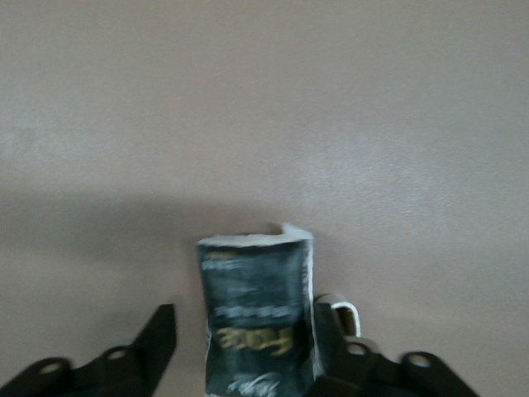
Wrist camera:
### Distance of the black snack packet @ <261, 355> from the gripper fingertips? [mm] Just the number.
24

